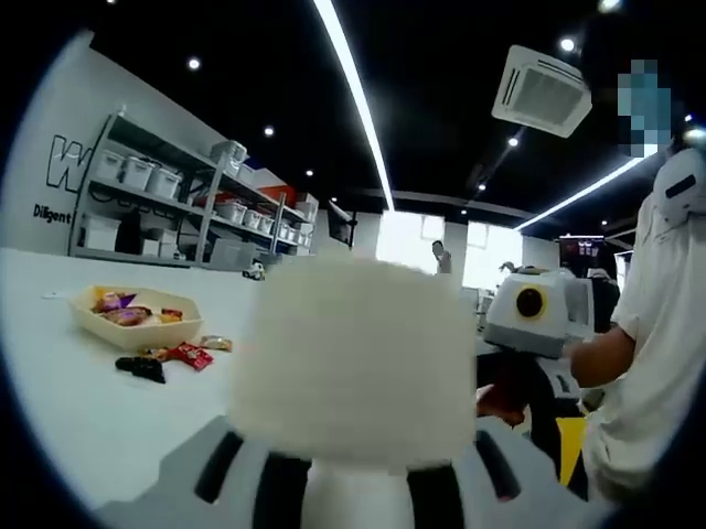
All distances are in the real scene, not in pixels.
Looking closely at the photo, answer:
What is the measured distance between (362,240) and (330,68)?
172.17 inches

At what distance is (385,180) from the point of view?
3.906 meters

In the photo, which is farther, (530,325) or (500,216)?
(500,216)

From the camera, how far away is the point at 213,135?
8.042ft

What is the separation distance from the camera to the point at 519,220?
471.6 cm

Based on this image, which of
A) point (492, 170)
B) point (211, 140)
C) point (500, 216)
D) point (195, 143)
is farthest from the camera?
point (500, 216)

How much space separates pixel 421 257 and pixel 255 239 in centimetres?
390.1

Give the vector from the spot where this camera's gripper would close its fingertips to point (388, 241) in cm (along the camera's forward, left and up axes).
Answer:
(570.3, -80.0, 62.7)

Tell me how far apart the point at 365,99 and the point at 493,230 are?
4.834 metres

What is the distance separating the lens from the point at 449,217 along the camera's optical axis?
18.523 ft

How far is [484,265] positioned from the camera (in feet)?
16.882

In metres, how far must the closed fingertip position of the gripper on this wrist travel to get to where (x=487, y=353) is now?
0.109

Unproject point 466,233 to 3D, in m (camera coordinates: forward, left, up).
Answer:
(5.494, -2.800, 0.814)

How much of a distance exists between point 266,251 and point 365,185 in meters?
2.751

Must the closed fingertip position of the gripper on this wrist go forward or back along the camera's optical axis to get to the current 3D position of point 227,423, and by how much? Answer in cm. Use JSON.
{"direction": "back", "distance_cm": 7.3}

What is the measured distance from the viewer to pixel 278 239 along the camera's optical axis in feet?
11.909

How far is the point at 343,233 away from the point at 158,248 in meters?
1.990

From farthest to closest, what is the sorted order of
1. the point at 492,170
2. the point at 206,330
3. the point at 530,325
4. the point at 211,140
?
the point at 492,170 → the point at 211,140 → the point at 206,330 → the point at 530,325

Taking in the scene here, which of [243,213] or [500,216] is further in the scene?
[500,216]

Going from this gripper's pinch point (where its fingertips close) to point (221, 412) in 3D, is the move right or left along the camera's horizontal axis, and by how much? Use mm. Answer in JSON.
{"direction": "left", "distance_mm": 97}

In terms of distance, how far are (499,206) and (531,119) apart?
11.572 feet

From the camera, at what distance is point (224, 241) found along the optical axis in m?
2.050

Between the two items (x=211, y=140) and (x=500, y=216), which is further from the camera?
(x=500, y=216)

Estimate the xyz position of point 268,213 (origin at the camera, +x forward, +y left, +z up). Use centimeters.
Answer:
(380.3, 155.1, 90.1)

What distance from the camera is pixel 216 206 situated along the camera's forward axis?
2594mm

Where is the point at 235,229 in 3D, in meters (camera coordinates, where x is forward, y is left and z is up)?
(2.889, 1.686, 0.484)

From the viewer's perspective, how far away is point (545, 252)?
15.303 feet
